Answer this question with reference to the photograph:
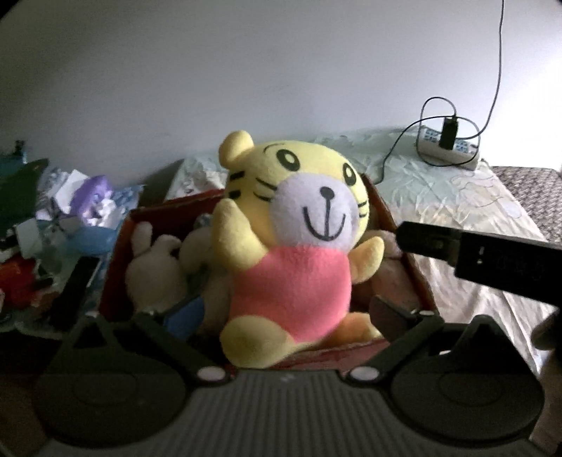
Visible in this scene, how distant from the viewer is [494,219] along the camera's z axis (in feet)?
1.241

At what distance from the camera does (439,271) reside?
0.326m

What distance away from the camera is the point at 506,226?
14.34 inches

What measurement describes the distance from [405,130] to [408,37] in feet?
0.826

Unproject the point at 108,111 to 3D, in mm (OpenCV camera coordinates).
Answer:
(-444, -300, 474)

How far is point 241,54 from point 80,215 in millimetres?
481

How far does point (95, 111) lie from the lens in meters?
0.463

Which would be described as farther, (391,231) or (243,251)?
(391,231)

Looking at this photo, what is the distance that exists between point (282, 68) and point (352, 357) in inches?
21.61

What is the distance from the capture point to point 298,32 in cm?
42.6

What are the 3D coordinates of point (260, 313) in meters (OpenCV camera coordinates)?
(-0.018, 0.048, 0.152)

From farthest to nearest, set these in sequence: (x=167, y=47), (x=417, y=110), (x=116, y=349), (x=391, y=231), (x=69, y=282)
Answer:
(x=417, y=110) → (x=167, y=47) → (x=69, y=282) → (x=391, y=231) → (x=116, y=349)

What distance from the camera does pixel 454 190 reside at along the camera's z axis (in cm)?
44.2

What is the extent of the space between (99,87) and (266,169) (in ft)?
1.946

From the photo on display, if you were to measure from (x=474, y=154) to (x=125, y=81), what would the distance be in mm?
821

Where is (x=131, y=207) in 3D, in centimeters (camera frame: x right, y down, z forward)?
(-35.2, -5.8, 50.5)

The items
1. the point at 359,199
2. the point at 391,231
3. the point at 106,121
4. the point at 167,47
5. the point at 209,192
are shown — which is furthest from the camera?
the point at 106,121

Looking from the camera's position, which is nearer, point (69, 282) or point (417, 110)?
point (69, 282)

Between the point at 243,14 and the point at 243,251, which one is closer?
the point at 243,251

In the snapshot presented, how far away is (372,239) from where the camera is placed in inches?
8.01

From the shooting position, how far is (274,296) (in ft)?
0.505

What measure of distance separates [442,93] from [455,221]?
399mm

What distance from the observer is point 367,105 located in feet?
1.839
